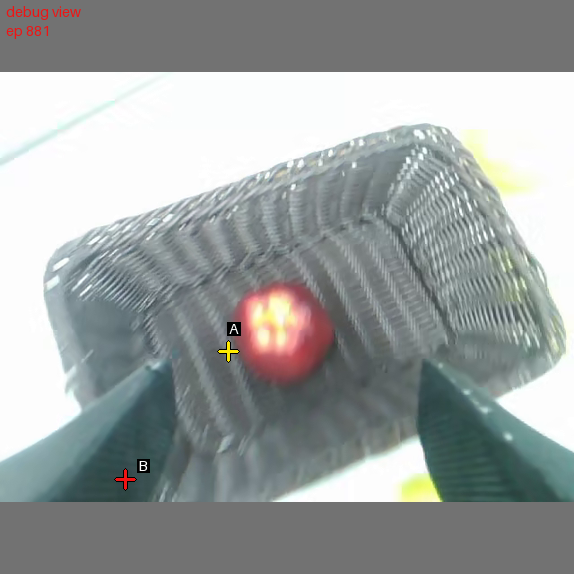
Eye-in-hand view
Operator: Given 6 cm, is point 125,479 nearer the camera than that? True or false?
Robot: False.
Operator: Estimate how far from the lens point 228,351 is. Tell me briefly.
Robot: In camera coordinates, point 228,351 has a depth of 30.9 cm.
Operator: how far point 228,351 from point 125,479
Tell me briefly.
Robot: Straight-line distance, point 228,351 to point 125,479: 22.0 cm.
